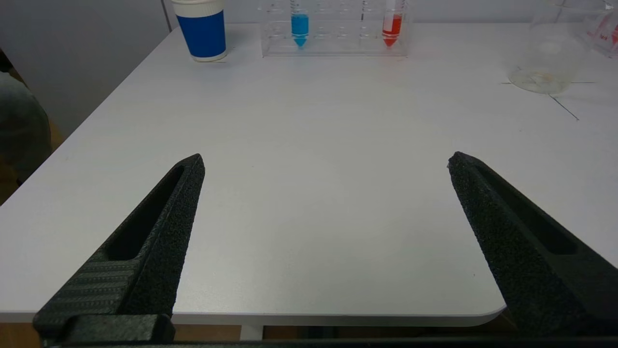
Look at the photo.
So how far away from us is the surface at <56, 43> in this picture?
73.2 centimeters or so.
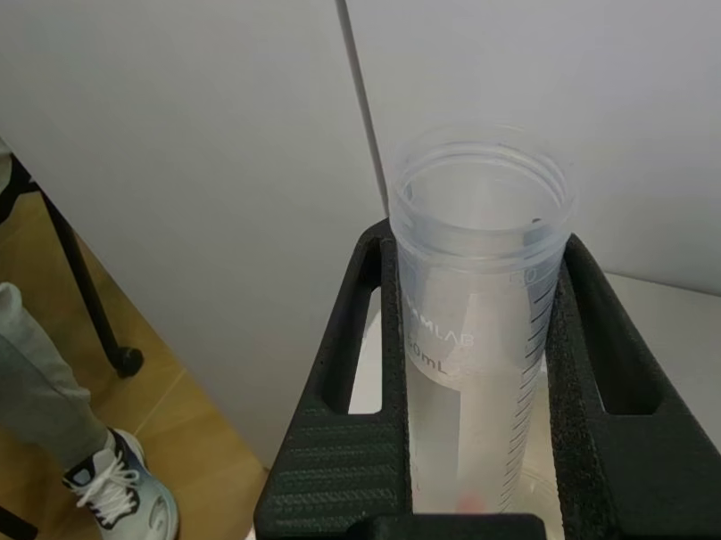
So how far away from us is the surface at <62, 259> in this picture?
166.8 centimeters or so.
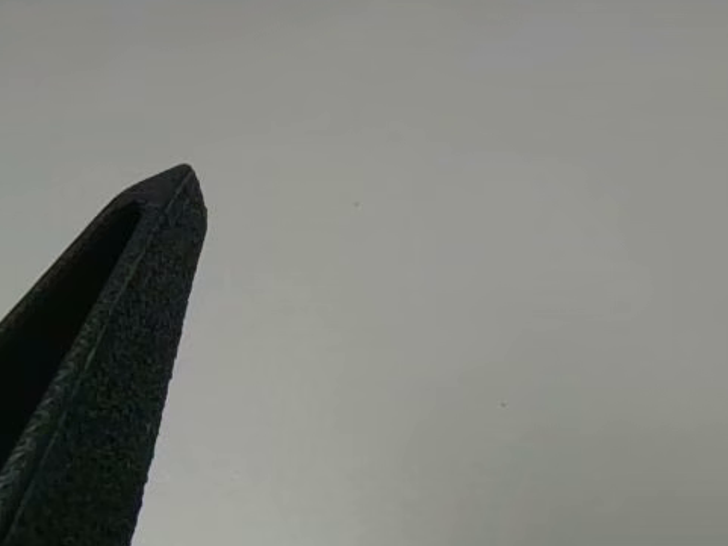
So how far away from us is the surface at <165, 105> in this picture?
37.6 centimeters or so.
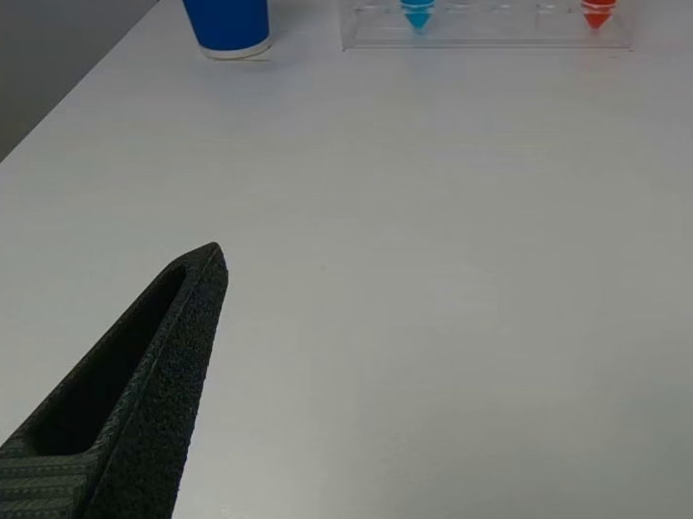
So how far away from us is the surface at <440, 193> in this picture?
36.4 centimeters or so.
